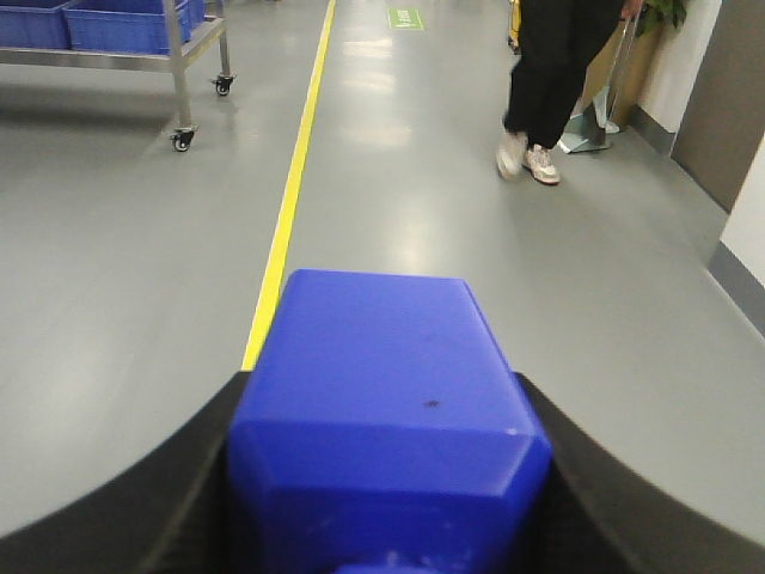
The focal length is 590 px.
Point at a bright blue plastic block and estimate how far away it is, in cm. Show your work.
Pixel: (389, 445)
Edges: (233, 422), (537, 422)
Span in the image = 537 - 233 = 304 px
Physical span: about 4.6 cm
Distance from the camera = focal length * physical span / span in the image = 590 * 4.6 / 304 = 8.9 cm
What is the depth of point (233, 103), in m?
3.050
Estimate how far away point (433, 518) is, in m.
0.080
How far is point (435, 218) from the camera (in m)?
2.197
